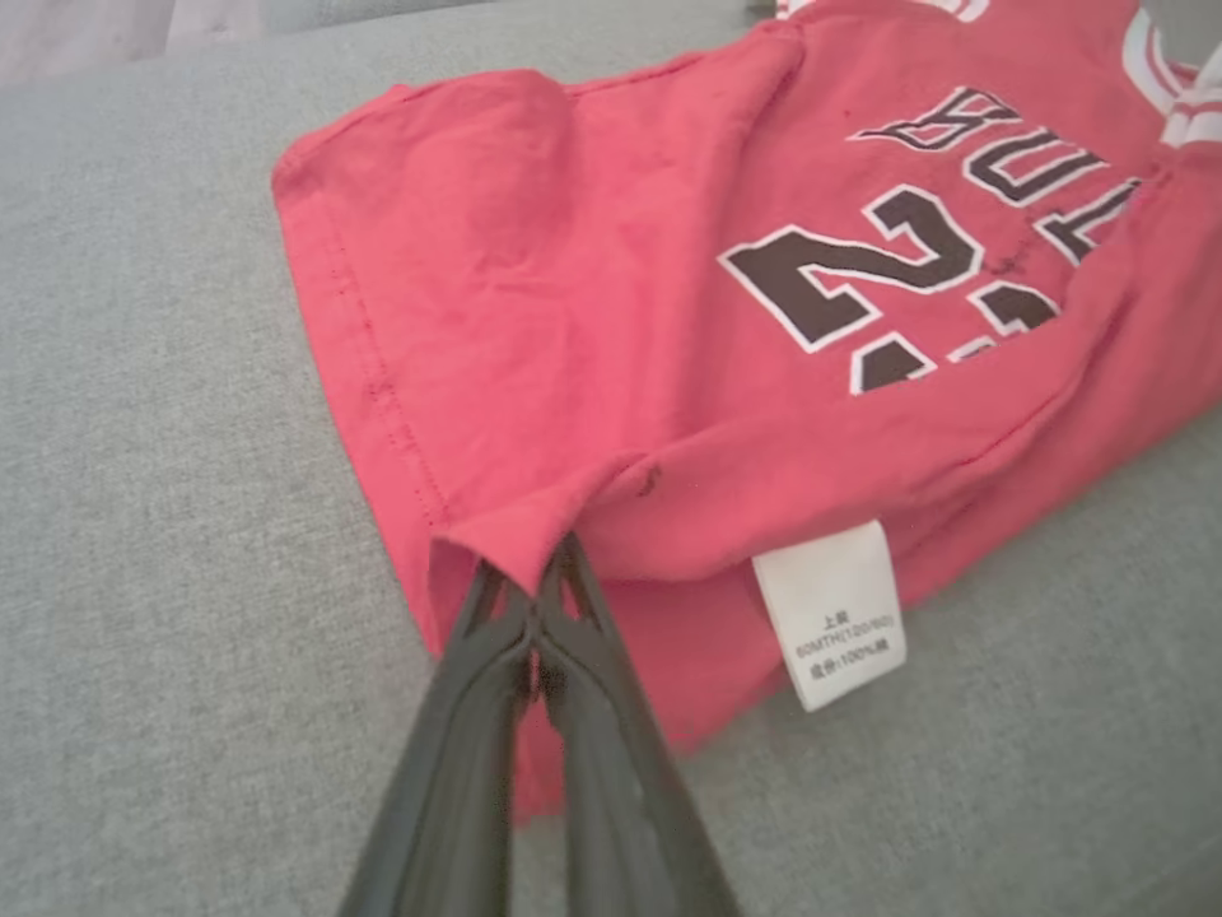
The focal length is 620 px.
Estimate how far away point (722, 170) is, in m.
0.189
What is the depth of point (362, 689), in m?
0.131
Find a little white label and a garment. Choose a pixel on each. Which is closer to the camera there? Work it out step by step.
Little white label: at (828, 583), depth ≈ 12.4 cm
Garment: at (760, 294), depth ≈ 18.1 cm
Comparison: 12.4 < 18.1
Answer: little white label
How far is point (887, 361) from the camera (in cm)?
16.9
